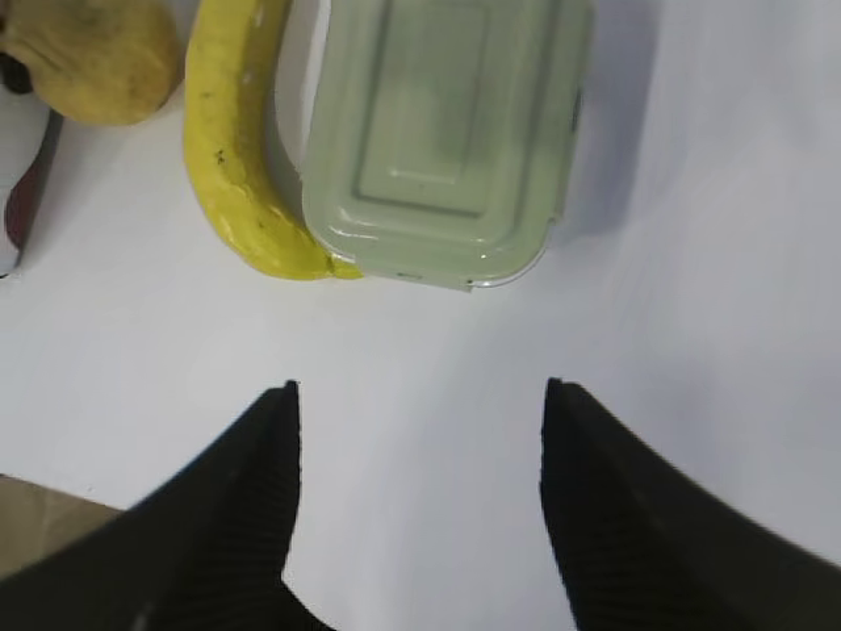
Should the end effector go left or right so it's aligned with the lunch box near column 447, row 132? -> right
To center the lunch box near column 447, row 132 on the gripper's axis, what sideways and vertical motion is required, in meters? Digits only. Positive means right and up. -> [0.015, 0.026]
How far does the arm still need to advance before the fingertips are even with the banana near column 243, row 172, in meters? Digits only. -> 0.192
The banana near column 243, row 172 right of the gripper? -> no
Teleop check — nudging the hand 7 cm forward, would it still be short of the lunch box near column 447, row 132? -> yes
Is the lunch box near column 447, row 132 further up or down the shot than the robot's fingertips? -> up
